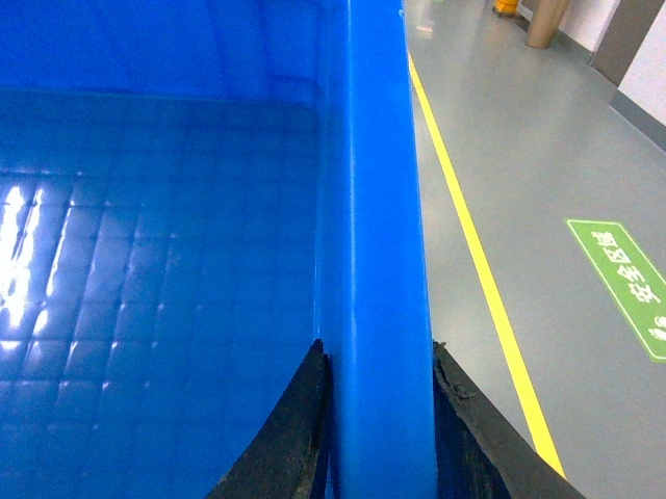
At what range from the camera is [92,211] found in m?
0.25

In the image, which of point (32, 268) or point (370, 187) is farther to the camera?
point (32, 268)

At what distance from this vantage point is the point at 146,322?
0.23 meters

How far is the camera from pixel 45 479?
0.20m

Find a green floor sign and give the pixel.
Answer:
[624, 274]

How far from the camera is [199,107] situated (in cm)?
27.6

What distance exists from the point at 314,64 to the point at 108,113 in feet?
0.46

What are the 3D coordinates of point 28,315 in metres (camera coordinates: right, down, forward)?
(-0.170, 0.032, 0.224)

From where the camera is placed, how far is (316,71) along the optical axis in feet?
0.85

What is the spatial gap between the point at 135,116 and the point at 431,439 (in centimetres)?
28.0

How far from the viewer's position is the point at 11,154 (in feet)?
0.84

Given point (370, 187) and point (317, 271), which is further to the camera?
point (317, 271)

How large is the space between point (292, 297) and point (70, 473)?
5.35 inches

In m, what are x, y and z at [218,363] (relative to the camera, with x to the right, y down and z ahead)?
(-0.065, 0.056, 0.220)

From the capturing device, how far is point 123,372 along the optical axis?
0.705 ft

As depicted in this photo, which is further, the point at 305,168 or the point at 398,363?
the point at 305,168

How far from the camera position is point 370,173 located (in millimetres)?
87

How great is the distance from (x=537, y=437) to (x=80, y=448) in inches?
48.36
